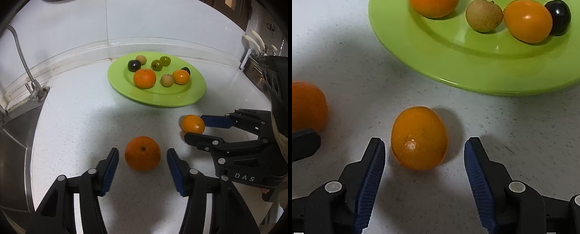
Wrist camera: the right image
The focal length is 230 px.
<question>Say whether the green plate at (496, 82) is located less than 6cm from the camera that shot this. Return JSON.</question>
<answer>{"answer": false}</answer>
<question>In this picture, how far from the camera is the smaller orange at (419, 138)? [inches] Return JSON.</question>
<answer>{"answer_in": 4.4}</answer>
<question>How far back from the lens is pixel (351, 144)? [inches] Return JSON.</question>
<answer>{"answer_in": 5.5}</answer>
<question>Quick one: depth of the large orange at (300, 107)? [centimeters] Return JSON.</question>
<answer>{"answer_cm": 12.0}</answer>
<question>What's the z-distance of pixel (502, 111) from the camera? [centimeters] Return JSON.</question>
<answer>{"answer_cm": 14.4}</answer>
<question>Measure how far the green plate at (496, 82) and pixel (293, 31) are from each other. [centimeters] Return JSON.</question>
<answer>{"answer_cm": 20.8}</answer>
